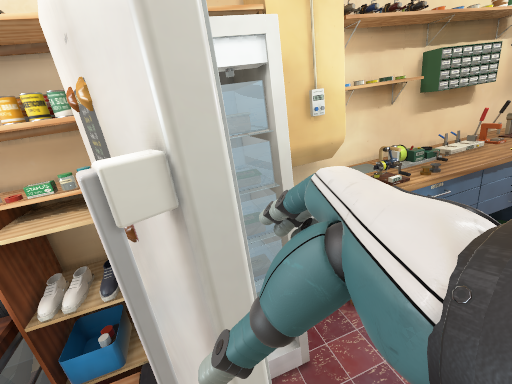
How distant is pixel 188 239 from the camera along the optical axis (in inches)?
9.88

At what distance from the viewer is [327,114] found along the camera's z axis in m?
1.45

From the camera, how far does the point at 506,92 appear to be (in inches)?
91.86

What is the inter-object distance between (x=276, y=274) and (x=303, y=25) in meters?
1.48

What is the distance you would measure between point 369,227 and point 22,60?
1724 millimetres

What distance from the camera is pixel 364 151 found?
78.43 inches

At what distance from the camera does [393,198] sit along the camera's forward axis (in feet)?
0.25

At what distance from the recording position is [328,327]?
5.479 ft

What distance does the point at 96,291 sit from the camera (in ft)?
4.19

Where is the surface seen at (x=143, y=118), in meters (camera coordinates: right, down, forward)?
(-0.107, -0.070, 0.239)

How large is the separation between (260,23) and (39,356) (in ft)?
5.58

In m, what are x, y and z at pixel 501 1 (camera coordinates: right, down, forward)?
(1.751, -1.358, 1.785)

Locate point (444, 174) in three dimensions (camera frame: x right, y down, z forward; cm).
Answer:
(115.0, -10.7, 152.7)

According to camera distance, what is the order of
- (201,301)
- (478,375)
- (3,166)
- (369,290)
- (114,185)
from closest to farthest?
(478,375) → (369,290) → (114,185) → (201,301) → (3,166)

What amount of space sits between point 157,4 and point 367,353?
72.28 inches

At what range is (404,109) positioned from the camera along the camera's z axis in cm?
200.5

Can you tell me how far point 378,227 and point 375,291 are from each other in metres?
0.02

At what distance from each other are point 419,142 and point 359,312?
2.54 metres

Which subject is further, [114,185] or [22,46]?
[22,46]

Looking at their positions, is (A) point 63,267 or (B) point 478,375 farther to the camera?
(A) point 63,267

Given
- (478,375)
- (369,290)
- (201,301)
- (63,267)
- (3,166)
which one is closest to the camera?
(478,375)

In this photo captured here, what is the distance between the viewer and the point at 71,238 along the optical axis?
147.7 centimetres

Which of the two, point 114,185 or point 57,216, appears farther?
point 57,216
